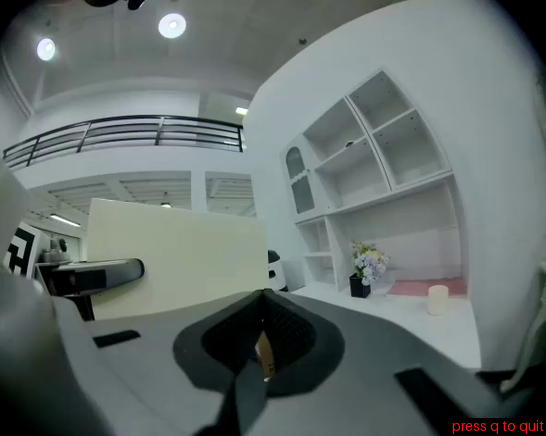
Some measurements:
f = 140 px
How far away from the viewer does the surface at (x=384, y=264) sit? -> 52.5 centimetres
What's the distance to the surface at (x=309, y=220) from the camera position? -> 95.7 centimetres
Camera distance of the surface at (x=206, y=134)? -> 215.7 centimetres
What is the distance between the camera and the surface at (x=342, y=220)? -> 95.0 centimetres
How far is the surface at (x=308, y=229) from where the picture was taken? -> 110.8 centimetres
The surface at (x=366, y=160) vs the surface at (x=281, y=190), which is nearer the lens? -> the surface at (x=366, y=160)
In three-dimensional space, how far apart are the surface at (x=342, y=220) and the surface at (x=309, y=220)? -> 24.0 centimetres
